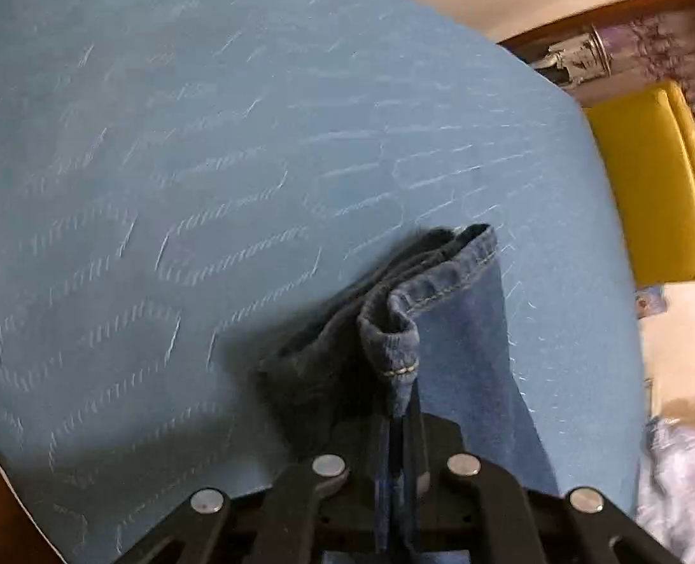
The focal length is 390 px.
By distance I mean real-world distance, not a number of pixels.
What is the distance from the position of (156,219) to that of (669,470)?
1.760 meters

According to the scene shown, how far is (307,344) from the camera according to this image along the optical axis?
155mm

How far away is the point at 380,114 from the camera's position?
0.230 meters

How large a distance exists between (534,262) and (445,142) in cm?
19.2

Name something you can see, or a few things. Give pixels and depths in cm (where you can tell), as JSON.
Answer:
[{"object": "yellow chair", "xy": [654, 178], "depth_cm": 116.4}, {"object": "jeans", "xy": [400, 332]}, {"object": "bedspread", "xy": [144, 159], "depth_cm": 12.3}]

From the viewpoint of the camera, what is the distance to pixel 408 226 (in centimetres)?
23.1

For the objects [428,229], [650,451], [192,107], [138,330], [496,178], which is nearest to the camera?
[138,330]

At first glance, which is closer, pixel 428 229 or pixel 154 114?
pixel 154 114

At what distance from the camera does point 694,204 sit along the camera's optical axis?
1054 millimetres

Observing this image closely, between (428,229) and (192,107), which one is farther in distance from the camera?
(428,229)

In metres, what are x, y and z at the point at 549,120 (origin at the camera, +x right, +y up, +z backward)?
(0.380, 0.318, -0.636)

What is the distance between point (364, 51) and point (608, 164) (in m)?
1.555

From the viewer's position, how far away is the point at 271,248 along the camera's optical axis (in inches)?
6.25

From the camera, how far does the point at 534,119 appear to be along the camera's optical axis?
0.534 meters

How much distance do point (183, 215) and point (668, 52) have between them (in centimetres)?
400.2

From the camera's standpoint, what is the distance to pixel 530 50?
6.713 ft

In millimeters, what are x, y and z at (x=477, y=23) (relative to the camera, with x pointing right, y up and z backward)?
(701, 1522, -1829)

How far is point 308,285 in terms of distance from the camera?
16.9 centimetres
